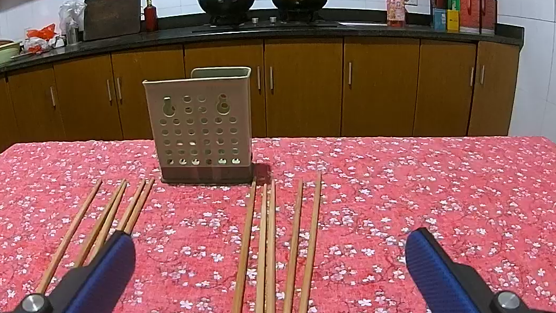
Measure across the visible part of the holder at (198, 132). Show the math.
Real size ≈ 13.2 cm
Edge pixels: (152, 131), (251, 123)
Size in pixels = √((251 - 152)² + (131 - 123)²) = 99 px
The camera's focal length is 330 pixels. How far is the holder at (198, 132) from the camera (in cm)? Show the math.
Distance from the camera = focal length × real size / size in pixels = 330 × 13.2 / 99 = 44.0 cm
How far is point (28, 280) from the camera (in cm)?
24.2
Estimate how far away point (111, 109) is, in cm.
155.1
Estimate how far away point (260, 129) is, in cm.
164.1
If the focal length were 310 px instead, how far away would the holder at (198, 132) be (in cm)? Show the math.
Distance from the camera = focal length × real size / size in pixels = 310 × 13.2 / 99 = 41.3 cm
